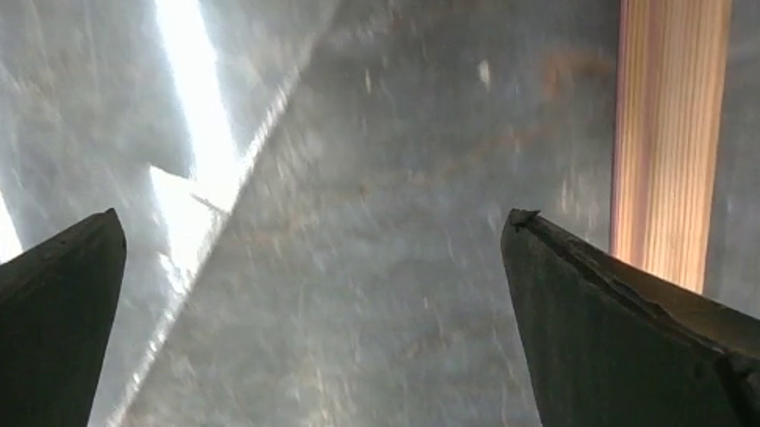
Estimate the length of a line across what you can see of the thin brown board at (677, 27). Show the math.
Physical size ≈ 2.4 cm
Endpoints: (621, 22), (725, 32)
Apparent size = sqrt((725 - 621)^2 + (32 - 22)^2) = 104 px
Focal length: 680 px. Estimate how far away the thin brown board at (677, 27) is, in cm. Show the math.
Depth = focal length * physical size / apparent size = 680 * 2.4 / 104 = 15.7 cm
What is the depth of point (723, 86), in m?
0.172
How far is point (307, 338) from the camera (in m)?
0.239
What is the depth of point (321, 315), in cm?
23.3
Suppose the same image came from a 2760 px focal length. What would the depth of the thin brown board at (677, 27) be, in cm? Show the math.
Depth = focal length * physical size / apparent size = 2760 * 2.4 / 104 = 63.7 cm
